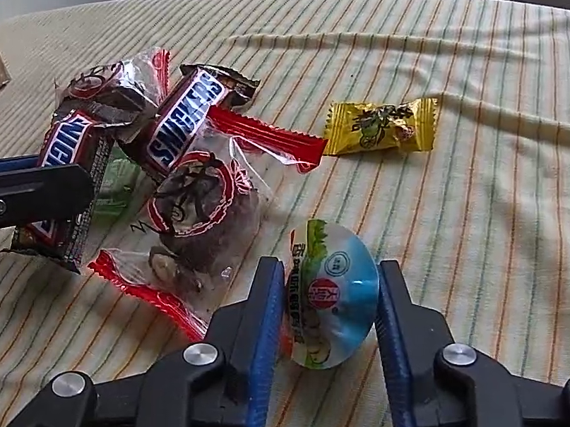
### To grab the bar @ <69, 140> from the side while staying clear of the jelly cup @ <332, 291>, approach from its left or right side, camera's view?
Left.

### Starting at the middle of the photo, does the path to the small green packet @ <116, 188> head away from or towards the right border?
Away from.

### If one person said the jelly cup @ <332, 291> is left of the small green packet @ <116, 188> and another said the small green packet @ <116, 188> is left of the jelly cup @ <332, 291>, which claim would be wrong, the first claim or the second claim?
The first claim.

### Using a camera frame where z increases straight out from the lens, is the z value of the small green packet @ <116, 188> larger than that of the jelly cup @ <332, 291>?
Yes.

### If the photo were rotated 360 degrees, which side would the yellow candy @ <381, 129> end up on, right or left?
Right.

